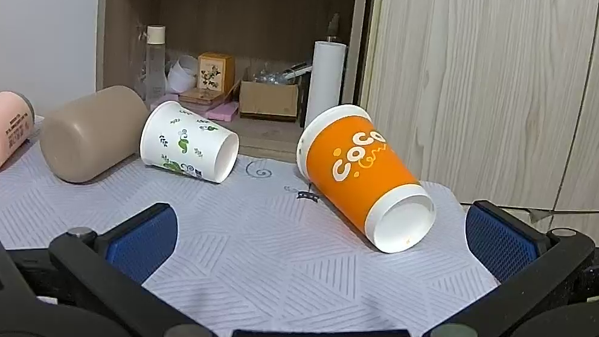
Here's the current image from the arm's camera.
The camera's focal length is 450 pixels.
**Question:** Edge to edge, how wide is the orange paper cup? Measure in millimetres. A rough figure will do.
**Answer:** 68 mm

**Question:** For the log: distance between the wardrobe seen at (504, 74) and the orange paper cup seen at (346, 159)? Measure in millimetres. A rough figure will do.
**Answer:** 425 mm

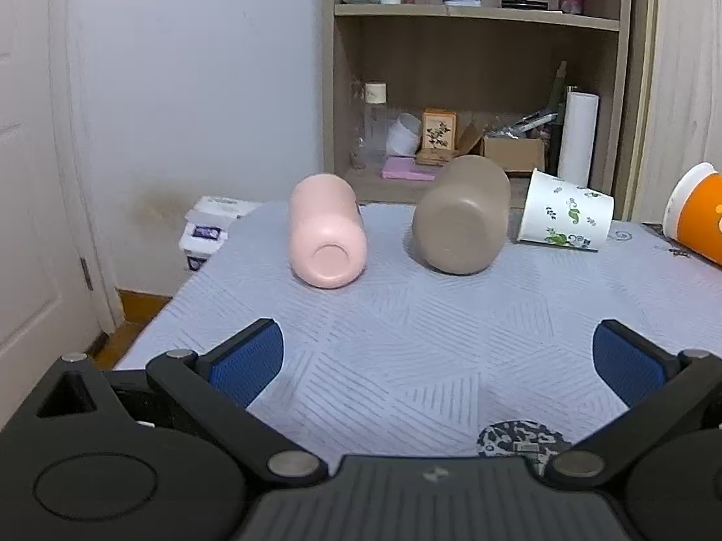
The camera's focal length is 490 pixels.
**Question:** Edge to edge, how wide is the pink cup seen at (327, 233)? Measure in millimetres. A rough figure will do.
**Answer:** 55 mm

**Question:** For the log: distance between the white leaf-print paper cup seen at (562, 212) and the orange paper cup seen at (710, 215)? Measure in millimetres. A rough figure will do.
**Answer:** 149 mm

